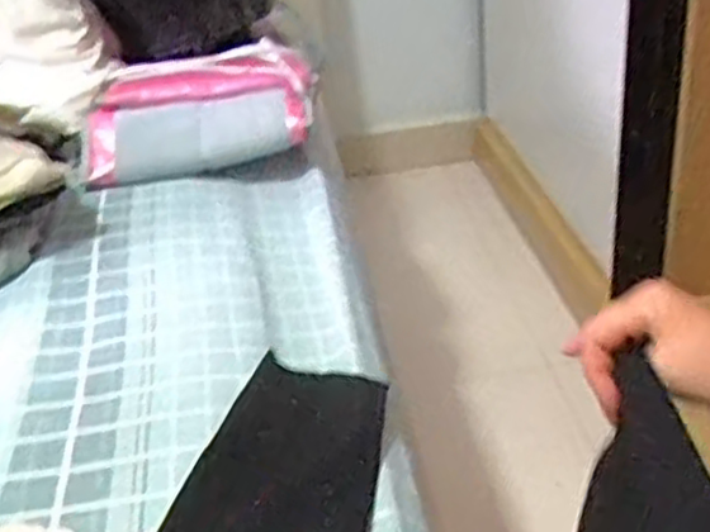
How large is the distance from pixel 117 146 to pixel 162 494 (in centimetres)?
51.0

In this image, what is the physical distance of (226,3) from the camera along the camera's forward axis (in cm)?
110.4

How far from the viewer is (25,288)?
799mm

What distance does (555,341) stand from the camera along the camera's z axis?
141.2 centimetres

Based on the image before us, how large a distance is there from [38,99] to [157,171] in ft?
0.71

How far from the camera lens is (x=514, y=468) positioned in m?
1.15

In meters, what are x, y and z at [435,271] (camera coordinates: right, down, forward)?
(0.140, 0.010, 1.523)

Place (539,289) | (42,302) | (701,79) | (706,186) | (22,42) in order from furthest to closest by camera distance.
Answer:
1. (539,289)
2. (22,42)
3. (706,186)
4. (42,302)
5. (701,79)

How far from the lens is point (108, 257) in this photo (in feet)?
2.71

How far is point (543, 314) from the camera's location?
1.46m

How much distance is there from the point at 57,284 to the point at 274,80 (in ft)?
1.25

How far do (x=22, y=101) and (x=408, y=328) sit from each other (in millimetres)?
681

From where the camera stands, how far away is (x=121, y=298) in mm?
762

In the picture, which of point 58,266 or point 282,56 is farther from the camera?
point 282,56

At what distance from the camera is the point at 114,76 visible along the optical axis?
1040 mm

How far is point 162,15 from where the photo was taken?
108.4 centimetres

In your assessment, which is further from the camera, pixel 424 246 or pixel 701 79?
pixel 424 246

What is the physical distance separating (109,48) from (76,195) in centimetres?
23.2

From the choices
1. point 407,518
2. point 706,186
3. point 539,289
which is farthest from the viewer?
point 539,289

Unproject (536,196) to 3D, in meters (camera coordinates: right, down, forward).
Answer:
(0.331, -0.126, 1.597)

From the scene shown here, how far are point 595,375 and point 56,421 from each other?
1.226ft

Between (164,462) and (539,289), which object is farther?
(539,289)

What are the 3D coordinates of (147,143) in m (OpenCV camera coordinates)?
(-0.230, -0.136, 0.971)
